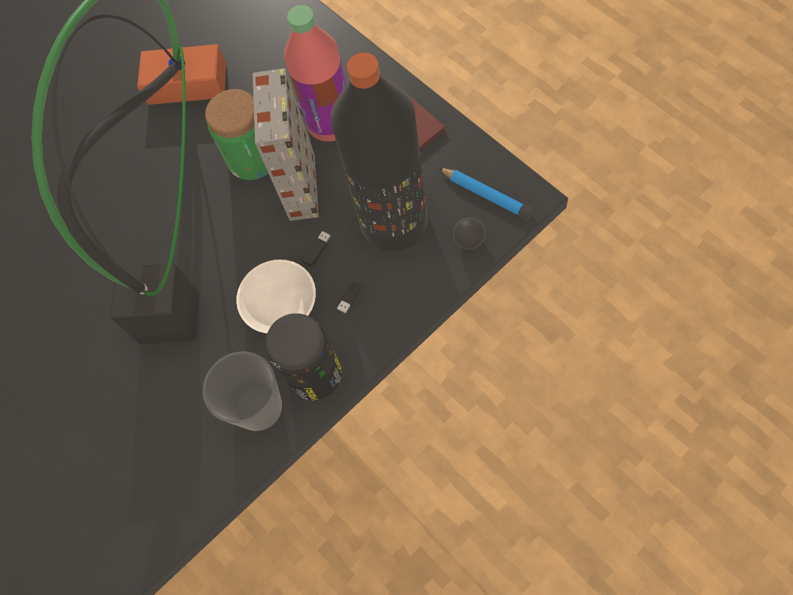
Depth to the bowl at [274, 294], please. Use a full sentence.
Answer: The range from the camera to the bowl at [274, 294] is 103.5 cm.
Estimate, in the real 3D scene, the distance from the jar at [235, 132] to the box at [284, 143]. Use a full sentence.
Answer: Going straight from the jar at [235, 132] to the box at [284, 143] covers 11.9 cm.
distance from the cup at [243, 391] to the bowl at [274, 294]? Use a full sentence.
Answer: The real-world distance between the cup at [243, 391] and the bowl at [274, 294] is approximately 13.1 cm.
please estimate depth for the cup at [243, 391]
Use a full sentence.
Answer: In camera coordinates, the cup at [243, 391] has a depth of 98.7 cm.
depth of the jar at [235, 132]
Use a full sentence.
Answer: In camera coordinates, the jar at [235, 132] has a depth of 100.8 cm.
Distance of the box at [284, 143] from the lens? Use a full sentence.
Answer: In this image, the depth of the box at [284, 143] is roughly 91.8 cm.
